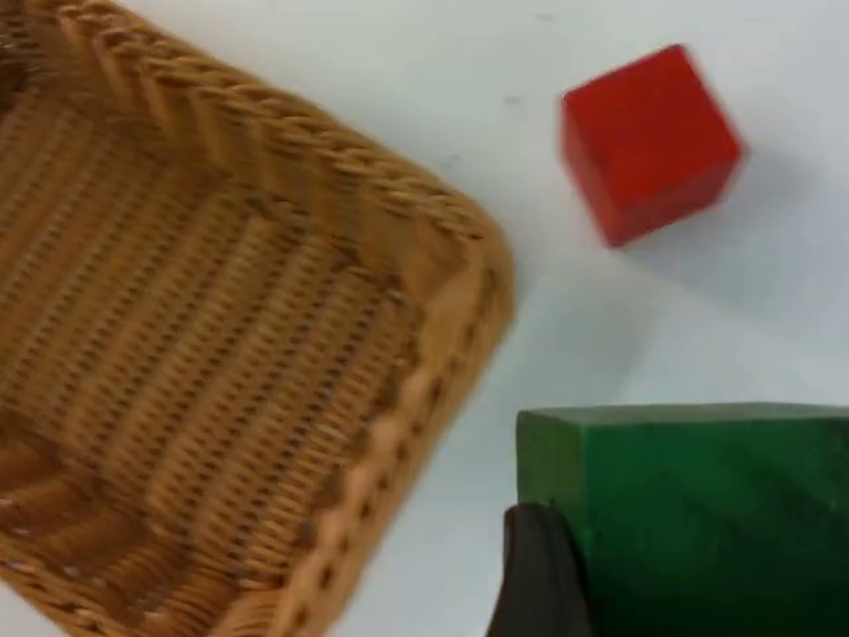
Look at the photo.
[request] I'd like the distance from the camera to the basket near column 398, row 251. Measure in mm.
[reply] 311 millimeters
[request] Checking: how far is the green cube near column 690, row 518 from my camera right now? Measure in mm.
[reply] 99 millimeters
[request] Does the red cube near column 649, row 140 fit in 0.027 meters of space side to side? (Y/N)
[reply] N
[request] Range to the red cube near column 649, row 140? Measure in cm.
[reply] 28.6 centimeters
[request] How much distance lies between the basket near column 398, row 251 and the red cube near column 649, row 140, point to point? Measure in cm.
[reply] 9.9 centimeters
